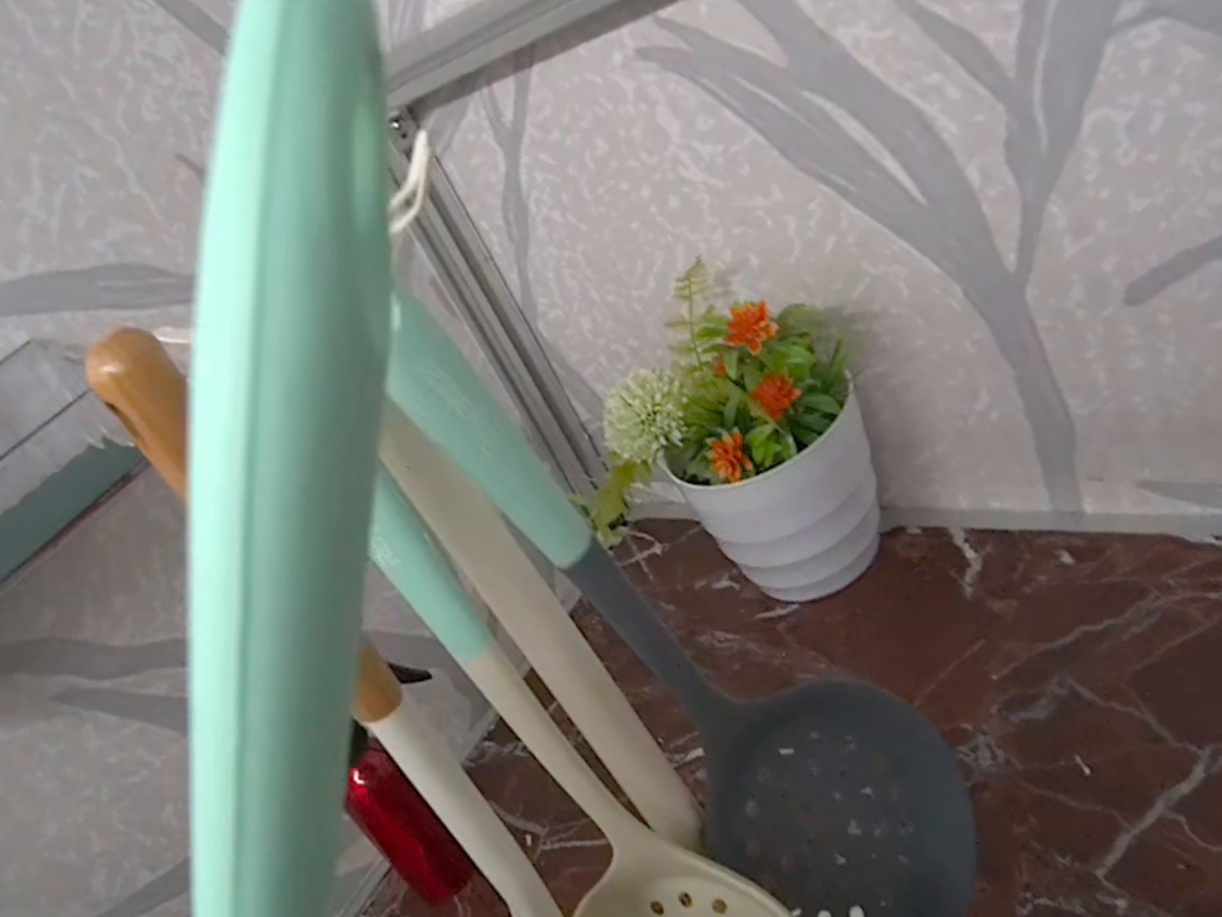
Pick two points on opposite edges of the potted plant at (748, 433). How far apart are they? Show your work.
Actual size ≈ 17.3 cm
Opposite edges: (614, 387), (874, 476)
Size in the image = √((874 - 614)² + (476 - 387)²) = 275 px
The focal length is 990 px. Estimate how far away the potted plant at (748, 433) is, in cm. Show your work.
Depth = focal length × actual size / size in the image = 990 × 17.3 / 275 = 62.3 cm
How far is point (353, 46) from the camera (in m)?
0.06
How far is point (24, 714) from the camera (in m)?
0.62
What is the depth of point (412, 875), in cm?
64.0
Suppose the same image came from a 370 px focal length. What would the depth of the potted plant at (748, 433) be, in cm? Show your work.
Depth = focal length × actual size / size in the image = 370 × 17.3 / 275 = 23.3 cm
